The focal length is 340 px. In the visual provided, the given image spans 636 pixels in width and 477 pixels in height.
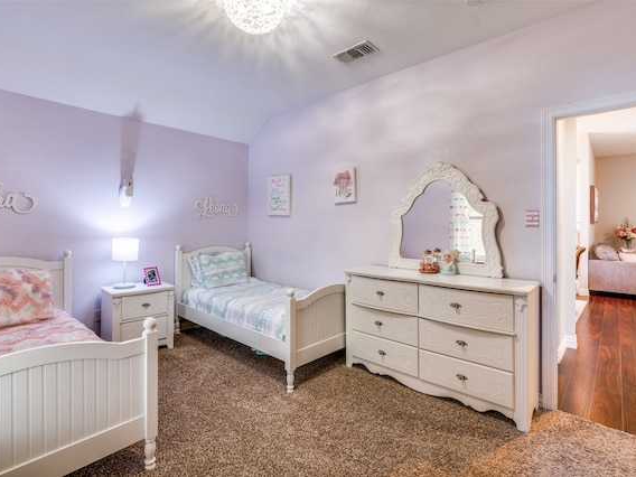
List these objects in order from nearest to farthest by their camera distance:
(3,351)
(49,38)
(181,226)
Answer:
(3,351)
(49,38)
(181,226)

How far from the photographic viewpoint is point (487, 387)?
2247mm

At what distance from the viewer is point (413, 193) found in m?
2.97

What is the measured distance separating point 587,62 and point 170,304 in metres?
3.93

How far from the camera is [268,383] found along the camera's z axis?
270cm

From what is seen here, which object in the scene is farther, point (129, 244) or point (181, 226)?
point (181, 226)

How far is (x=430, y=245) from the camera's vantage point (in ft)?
9.68

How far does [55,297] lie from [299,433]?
255 centimetres

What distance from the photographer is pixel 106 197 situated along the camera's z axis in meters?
3.38

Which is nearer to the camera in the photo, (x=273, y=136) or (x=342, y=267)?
(x=342, y=267)

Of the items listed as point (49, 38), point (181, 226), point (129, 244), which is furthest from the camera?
point (181, 226)

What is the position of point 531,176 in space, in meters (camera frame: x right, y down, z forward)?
(1.52, -0.44, 2.44)

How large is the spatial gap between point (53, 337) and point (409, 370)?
247cm

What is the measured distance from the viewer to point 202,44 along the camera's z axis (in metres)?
2.60

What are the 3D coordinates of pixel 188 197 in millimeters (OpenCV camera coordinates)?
(-1570, -496, 4027)

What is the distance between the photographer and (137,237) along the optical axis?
3616 millimetres

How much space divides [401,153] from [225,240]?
2490mm

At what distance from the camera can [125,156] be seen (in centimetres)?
351

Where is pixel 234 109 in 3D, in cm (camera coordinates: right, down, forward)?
(-101, -156, 403)

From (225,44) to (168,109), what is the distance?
1.38 m

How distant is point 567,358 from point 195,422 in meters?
3.32

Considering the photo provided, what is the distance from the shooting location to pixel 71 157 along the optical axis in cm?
314
